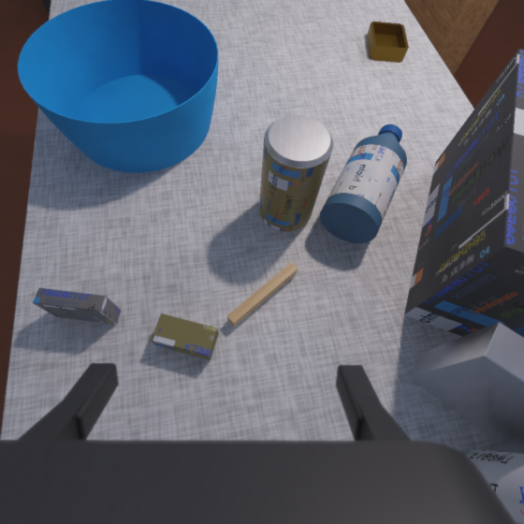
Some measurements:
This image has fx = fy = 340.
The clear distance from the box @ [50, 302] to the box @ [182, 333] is 4.7 cm.
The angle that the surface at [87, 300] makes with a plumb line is 90°.
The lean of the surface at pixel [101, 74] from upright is 14°.
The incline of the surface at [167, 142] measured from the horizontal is 79°.
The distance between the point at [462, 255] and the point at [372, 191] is 11.6 cm.
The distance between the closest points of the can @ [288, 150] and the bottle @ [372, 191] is 1.0 cm.
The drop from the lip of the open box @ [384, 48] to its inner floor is 1.7 cm.
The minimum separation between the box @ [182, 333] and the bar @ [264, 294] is 1.6 cm.
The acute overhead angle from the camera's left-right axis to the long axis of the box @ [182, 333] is 14°.
